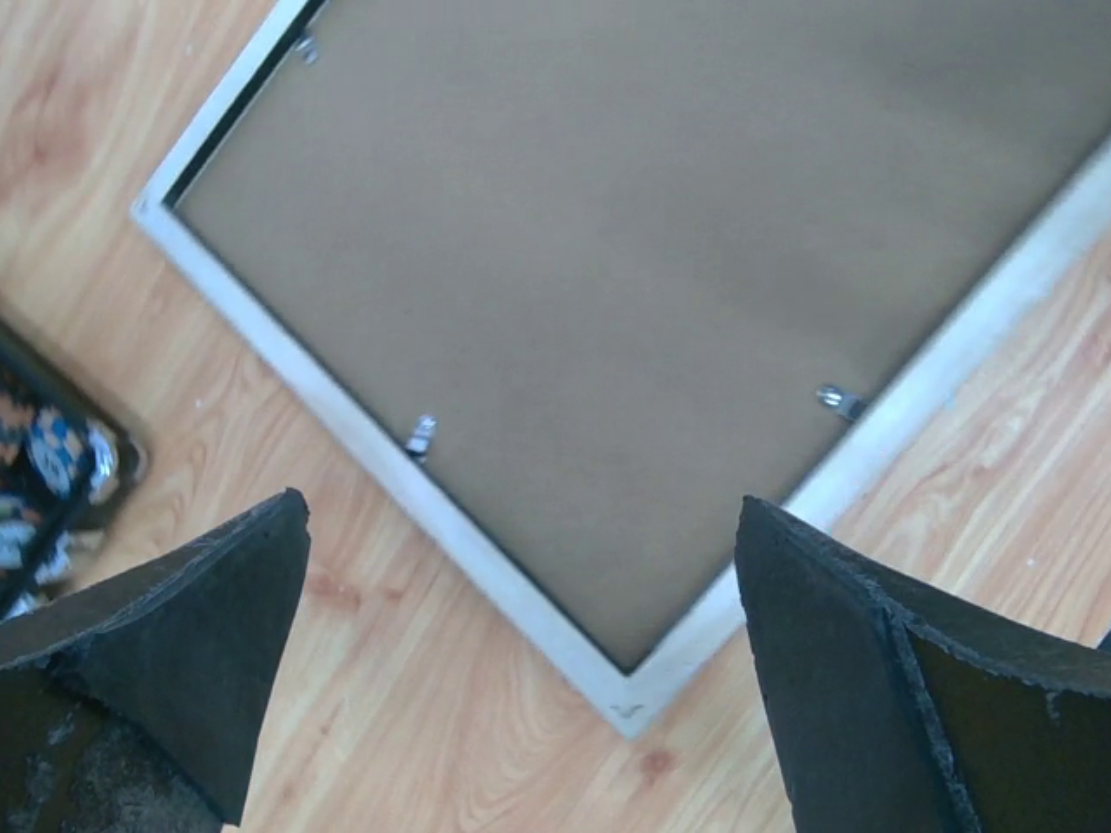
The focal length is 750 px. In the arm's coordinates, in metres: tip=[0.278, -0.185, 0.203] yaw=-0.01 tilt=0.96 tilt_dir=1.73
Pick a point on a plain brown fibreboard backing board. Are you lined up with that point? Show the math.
Plain brown fibreboard backing board: at (601, 217)
Spot straight below the gripper: (620, 482)
Gap right in the picture: about -0.008 m
Gap up in the picture: about 0.119 m
Picture right, in the arm's axes = (cos(yaw), sin(yaw)) = (cos(-0.01), sin(-0.01)) = (1.000, -0.010)
Picture up, in the arm's axes = (-sin(yaw), cos(yaw)) = (0.010, 1.000)
Move = gap right * picture right + gap up * picture up = -0.008 * (1.000, -0.010) + 0.119 * (0.010, 1.000) = (-0.007, 0.119) m
Target = tip + move = (0.278, -0.185) + (-0.007, 0.119) = (0.271, -0.066) m
Length of the move = sqrt((-0.007)^2 + 0.119^2) = 0.119 m
Lined up (within 0.02 m)? 0.119 >= 0.02, so no
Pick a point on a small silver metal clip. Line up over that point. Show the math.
Small silver metal clip: at (417, 446)
Spot straight below the gripper: (620, 482)
Gap right in the picture: about -0.095 m
Gap up in the picture: about 0.015 m
Picture right, in the arm's axes = (cos(yaw), sin(yaw)) = (cos(-0.01), sin(-0.01)) = (1.000, -0.010)
Picture up, in the arm's axes = (-sin(yaw), cos(yaw)) = (0.010, 1.000)
Move = gap right * picture right + gap up * picture up = -0.095 * (1.000, -0.010) + 0.015 * (0.010, 1.000) = (-0.095, 0.016) m
Target = tip + move = (0.278, -0.185) + (-0.095, 0.016) = (0.183, -0.169) m
Length of the move = sqrt((-0.095)^2 + 0.016^2) = 0.096 m
Lined up already (within 0.02 m)? 0.096 >= 0.02, so no
